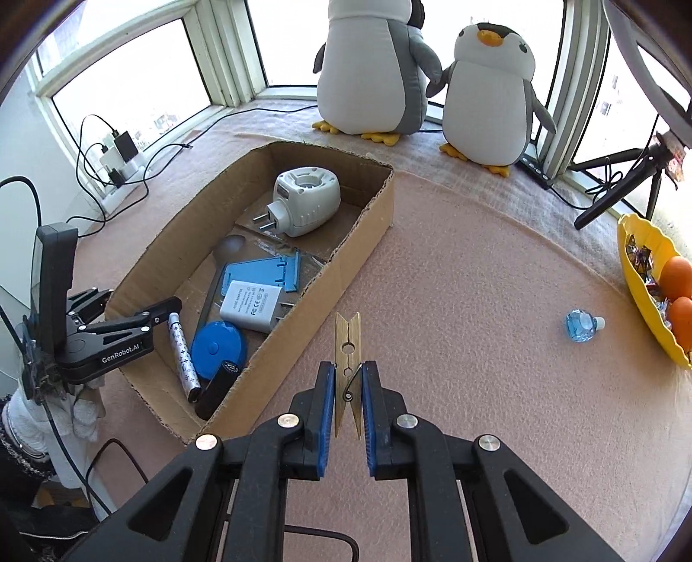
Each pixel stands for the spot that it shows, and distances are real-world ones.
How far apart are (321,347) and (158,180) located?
0.473m

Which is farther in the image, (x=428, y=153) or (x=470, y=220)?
(x=428, y=153)

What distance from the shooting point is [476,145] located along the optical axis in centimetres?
27.8

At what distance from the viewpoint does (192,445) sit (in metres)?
0.061

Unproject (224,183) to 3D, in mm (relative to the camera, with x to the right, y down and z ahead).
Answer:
(-131, -124, 244)

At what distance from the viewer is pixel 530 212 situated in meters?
0.260

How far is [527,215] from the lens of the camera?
0.846 feet

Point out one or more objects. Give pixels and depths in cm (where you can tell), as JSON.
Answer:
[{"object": "wooden clothespin", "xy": [348, 350], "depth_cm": 12.4}, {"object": "small blue bottle", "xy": [581, 326]}, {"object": "cardboard box", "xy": [346, 259], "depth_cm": 18.8}]

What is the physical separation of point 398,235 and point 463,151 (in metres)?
0.184

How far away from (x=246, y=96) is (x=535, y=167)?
2.184 ft

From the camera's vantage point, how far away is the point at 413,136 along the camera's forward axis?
0.352m

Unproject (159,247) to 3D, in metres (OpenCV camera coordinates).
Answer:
(-0.180, -0.052, 0.208)

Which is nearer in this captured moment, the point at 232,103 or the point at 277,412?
the point at 277,412

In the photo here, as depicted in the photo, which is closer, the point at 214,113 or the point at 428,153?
the point at 428,153

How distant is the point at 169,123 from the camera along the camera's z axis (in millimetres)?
446

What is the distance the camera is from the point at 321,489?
0.509 ft

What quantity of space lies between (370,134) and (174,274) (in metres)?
0.327

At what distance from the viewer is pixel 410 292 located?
0.727 feet
